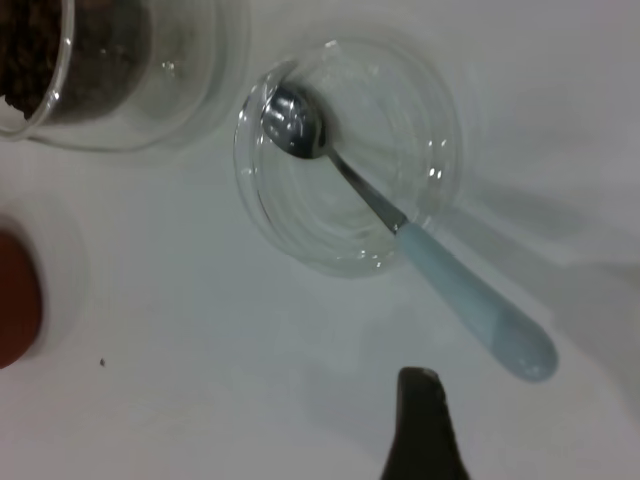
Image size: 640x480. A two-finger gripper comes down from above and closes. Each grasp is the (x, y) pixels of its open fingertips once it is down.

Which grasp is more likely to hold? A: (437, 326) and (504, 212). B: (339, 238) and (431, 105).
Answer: A

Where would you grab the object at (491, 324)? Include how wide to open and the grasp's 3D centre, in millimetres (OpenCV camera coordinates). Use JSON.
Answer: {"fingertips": [[439, 308], [487, 223]], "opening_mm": 33, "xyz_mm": [47, 7, 195]}

